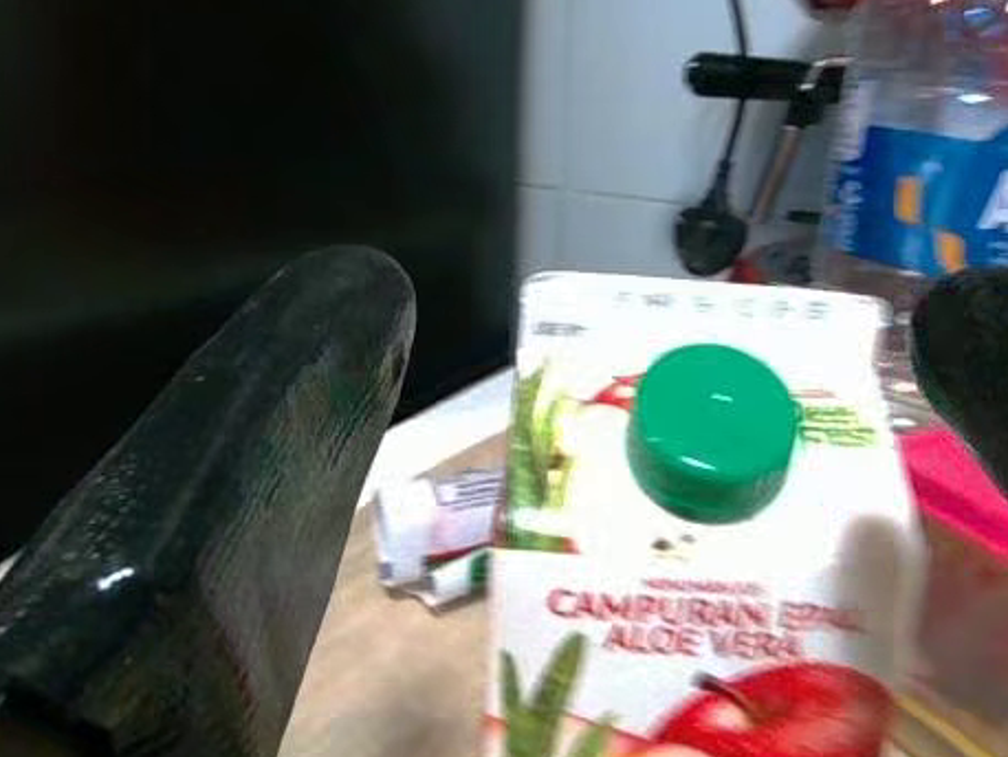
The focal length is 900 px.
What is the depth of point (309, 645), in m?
0.074
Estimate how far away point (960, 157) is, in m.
0.215
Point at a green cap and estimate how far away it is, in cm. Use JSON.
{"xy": [716, 430], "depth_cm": 13.9}
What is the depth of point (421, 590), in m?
0.235
